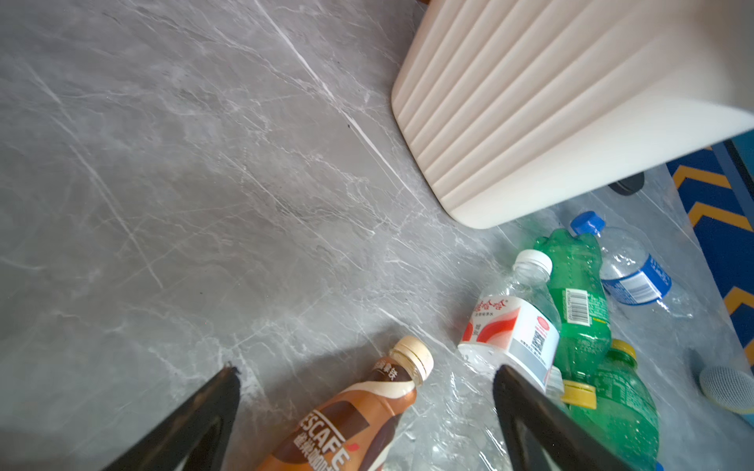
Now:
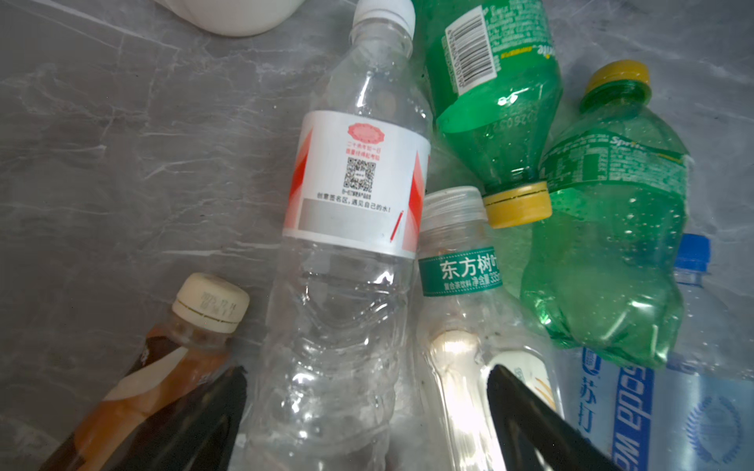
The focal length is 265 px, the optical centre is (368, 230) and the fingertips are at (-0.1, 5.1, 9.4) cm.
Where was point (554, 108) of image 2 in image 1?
[603, 352]
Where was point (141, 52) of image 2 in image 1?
[408, 198]
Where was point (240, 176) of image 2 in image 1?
[431, 289]
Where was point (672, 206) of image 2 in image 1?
[654, 435]
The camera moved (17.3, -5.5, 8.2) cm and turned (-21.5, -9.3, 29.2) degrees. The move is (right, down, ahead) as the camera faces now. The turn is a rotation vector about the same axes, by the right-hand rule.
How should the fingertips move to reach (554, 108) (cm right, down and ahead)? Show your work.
Match in image 1: (603, 352)
Lens distortion: small
With the camera's turn undone = (603, 352) rotated by (21.5, 9.3, -29.2) degrees = (698, 101)
Disparity in x = 698 - 554 = 144 px
Pixels from centre = 698 - 368 = 330 px
Depth = (focal length * move right - pixels from centre * move ahead) / disparity = (265 * 17.3 - 330 * 8.2) / 144 = (4584.5 - 2706) / 144 = 1878.5 / 144 = 13.0 cm
Right of the camera ≈ 9.2 cm
Down from the camera ≈ -5.6 cm
Offset = (right, down, depth) - fingertips = (9.2, -5.6, 13.0) - (-0.1, 5.1, 9.4) = (9.3, -10.7, 3.6) cm
Between the fingers? no
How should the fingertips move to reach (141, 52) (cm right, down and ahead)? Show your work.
Match in image 1: (408, 198)
Lens distortion: small
With the camera's turn undone = (408, 198) rotated by (21.5, 9.3, -29.2) degrees = (408, 56)
Disparity in x = 408 - 141 = 267 px
Pixels from centre = 408 - 368 = 40 px
Depth = (focal length * move right - pixels from centre * move ahead) / disparity = (265 * 17.3 - 40 * 8.2) / 267 = (4584.5 - 328) / 267 = 4256.5 / 267 = 15.9 cm
Right of the camera ≈ -13.6 cm
Down from the camera ≈ -10.0 cm
Offset = (right, down, depth) - fingertips = (-13.6, -10.0, 15.9) - (-0.1, 5.1, 9.4) = (-13.5, -15.1, 6.5) cm
Between the fingers? no
